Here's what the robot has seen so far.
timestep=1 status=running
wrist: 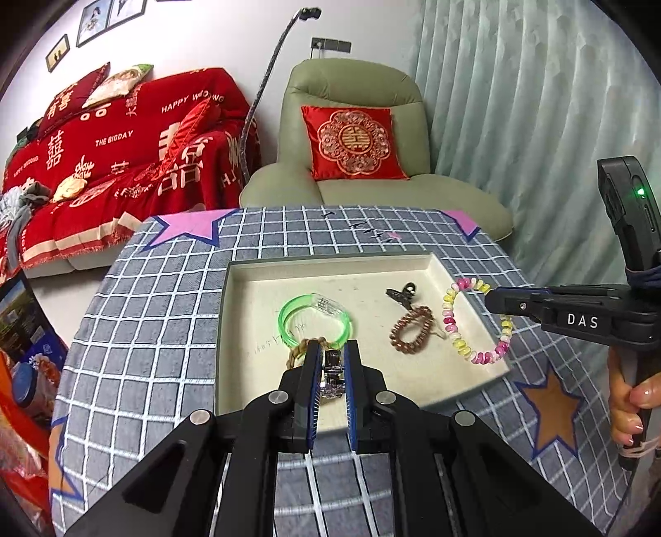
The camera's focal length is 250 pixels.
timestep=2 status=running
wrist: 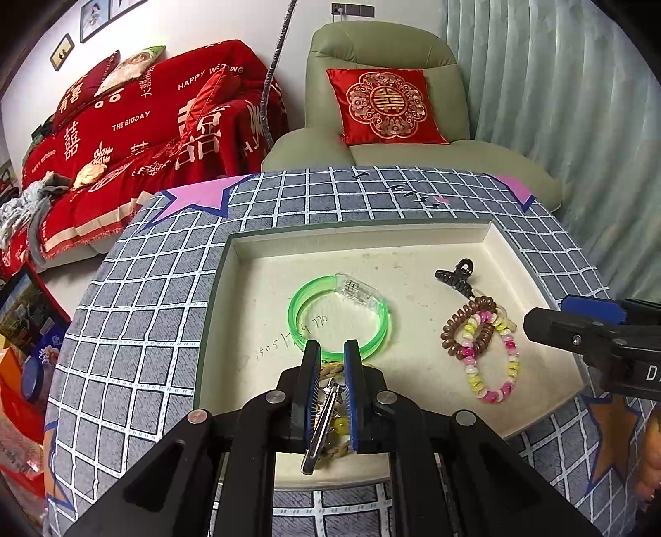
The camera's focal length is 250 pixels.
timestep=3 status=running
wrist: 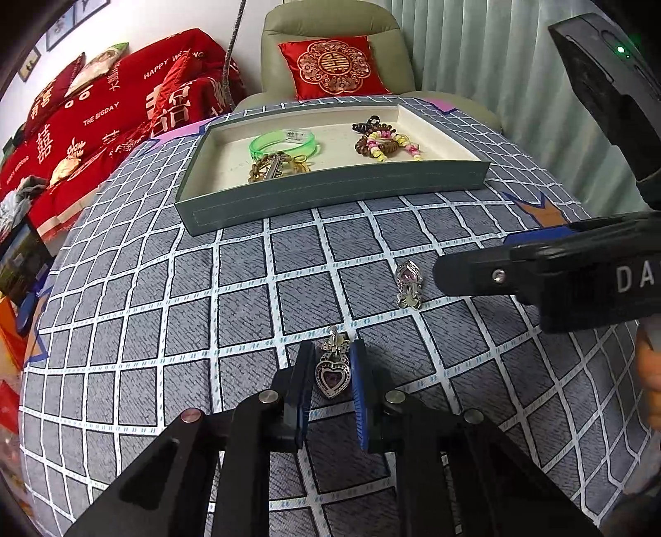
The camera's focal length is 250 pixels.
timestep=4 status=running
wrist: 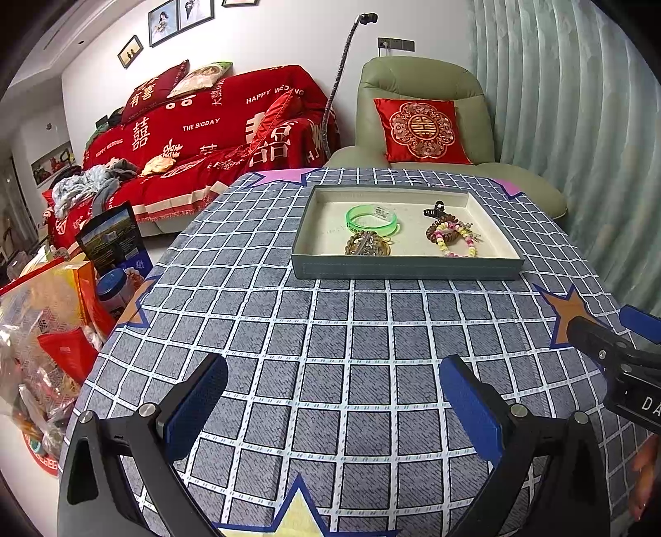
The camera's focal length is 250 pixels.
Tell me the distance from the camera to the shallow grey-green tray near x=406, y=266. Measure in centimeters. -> 27.1 cm.
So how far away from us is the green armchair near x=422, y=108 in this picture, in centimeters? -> 94.2 cm.
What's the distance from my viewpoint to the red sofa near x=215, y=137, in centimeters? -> 135.0 cm.
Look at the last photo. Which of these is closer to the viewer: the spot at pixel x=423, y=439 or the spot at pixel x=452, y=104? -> The spot at pixel x=423, y=439.
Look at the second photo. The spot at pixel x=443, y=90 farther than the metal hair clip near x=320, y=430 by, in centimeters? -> 68.5 cm.
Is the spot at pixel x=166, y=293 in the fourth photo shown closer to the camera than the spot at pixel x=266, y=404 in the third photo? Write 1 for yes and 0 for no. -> 0
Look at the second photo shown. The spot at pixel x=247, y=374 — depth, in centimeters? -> 17.1 cm.
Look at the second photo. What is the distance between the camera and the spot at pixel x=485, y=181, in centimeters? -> 39.8 cm.
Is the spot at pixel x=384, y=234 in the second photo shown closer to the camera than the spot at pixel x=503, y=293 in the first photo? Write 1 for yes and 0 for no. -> 0
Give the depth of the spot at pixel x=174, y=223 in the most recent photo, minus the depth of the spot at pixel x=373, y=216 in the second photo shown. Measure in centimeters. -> 87.1 cm.
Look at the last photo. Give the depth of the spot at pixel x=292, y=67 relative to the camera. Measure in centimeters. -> 118.6 cm.
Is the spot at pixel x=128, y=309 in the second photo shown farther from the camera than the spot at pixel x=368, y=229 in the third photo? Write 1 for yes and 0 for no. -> 1
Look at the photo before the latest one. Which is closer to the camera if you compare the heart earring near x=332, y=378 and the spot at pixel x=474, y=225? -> The heart earring near x=332, y=378.
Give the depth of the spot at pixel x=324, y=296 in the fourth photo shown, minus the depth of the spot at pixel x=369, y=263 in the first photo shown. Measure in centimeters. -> -7.5 cm.
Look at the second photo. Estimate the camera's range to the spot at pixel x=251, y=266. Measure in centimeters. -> 24.3 cm.
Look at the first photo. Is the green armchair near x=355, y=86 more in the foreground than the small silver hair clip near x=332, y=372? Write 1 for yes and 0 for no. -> 0
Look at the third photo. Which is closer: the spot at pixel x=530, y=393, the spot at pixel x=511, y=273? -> The spot at pixel x=511, y=273.
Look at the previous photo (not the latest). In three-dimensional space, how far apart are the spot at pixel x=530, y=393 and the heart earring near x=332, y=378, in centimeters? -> 11.9 cm.
